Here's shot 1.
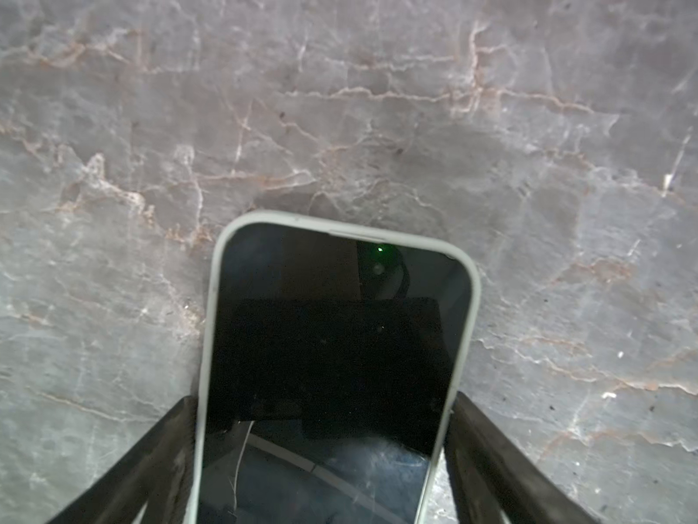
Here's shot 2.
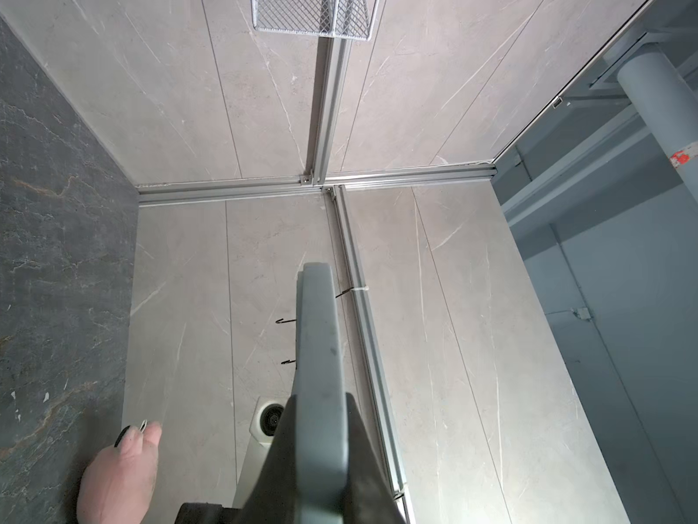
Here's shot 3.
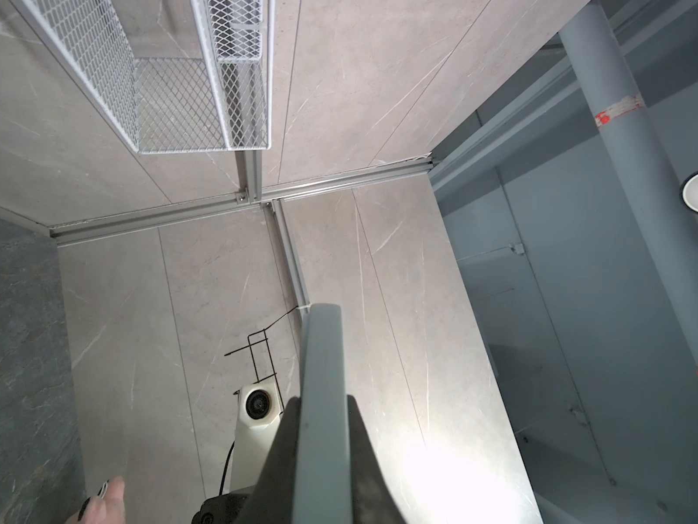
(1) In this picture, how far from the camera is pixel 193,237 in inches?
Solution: 26.7 inches
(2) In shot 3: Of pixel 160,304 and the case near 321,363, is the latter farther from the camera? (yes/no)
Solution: No
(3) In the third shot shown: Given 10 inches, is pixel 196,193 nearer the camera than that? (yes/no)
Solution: No
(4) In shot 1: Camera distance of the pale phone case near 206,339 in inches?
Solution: 3.1 inches
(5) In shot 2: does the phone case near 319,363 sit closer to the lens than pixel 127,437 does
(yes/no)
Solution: Yes
